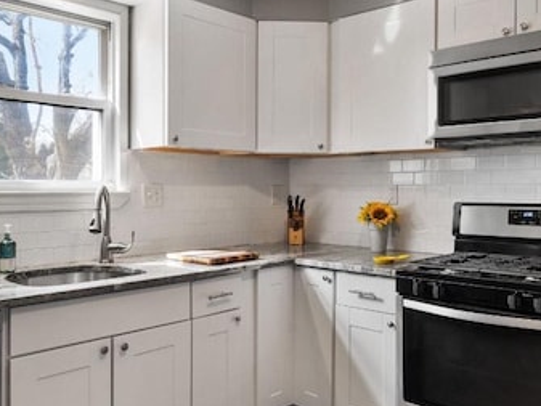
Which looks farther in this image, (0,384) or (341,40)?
(341,40)

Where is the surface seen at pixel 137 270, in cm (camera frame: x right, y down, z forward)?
(-60, 31, 267)

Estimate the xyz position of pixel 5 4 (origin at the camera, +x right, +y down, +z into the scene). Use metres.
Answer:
(-1.22, -0.92, 2.72)

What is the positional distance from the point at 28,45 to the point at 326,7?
164 cm

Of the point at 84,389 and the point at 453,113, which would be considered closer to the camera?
the point at 84,389

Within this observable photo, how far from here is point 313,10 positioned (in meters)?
3.35

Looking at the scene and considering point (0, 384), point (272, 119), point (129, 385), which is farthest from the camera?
point (272, 119)

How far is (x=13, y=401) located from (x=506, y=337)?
180 cm

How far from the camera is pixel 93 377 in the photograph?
225 cm

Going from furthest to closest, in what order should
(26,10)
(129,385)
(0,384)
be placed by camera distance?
(26,10)
(129,385)
(0,384)

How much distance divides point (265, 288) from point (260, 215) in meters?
0.88

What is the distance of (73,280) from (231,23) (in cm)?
159

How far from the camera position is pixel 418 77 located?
288 centimetres

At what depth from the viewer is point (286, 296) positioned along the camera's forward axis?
303 centimetres

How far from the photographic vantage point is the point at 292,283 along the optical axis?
10.0ft

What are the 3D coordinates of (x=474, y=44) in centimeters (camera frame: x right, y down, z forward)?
(94, -73, 261)

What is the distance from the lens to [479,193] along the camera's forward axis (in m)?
2.97

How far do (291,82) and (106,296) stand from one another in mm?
1651

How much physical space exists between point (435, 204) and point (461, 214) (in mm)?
214

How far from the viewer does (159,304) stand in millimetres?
2468

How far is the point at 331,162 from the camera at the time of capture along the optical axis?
3640mm

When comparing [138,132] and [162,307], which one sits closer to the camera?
[162,307]

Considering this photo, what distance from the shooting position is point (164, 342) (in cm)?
249
